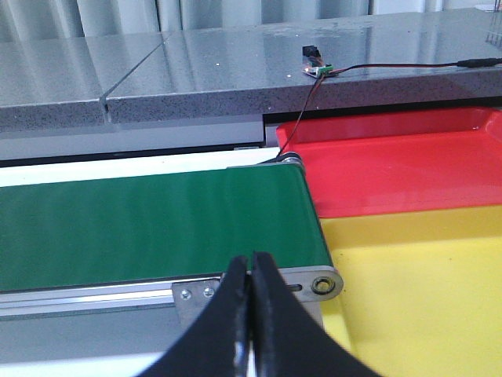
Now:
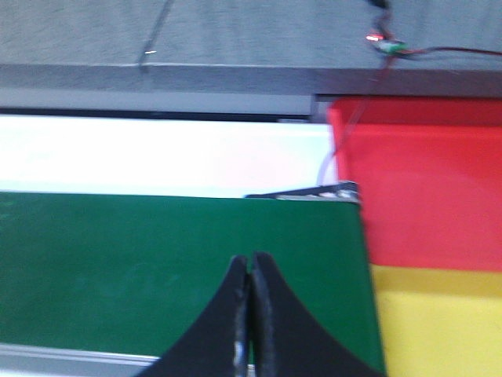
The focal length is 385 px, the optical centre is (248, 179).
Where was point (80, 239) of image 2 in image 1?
[28, 212]
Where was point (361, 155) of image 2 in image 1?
[311, 162]
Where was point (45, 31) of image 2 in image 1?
[18, 90]
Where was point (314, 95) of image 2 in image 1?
[263, 118]
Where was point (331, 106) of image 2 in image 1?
[278, 127]
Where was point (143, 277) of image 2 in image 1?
[89, 231]
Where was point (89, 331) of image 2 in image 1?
[27, 273]
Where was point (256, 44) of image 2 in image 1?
[207, 81]
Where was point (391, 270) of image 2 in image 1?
[342, 223]
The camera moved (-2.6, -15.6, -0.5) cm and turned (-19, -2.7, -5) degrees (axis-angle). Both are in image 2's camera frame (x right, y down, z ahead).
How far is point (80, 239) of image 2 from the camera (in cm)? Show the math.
In image 1: (28, 212)
Lens distortion: small
Without the rotation = (28, 212) rotated by (19, 2.7, 5) degrees = (48, 64)
Disparity in y = 64 − 239 = -175 px
Pixels from centre = 64 − 179 = -115 px
Depth = (focal length × move down − pixels from centre × move ahead) ÷ disparity = (385 × (-15.6) − (-115) × (-0.5)) ÷ (-175) = (-6006 − 57.5) ÷ (-175) = -6063.5 ÷ (-175) = 34.6 cm
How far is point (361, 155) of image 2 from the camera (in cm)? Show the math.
In image 1: (311, 162)
Lens distortion: small
Without the rotation = (311, 162) rotated by (19, 2.7, 5) degrees = (342, 34)
Disparity in y = 34 − 155 = -121 px
Pixels from centre = 34 − 179 = -145 px
Depth = (focal length × move down − pixels from centre × move ahead) ÷ disparity = (385 × (-15.6) − (-145) × (-0.5)) ÷ (-121) = (-6006 − 72.5) ÷ (-121) = -6078.5 ÷ (-121) = 50.2 cm
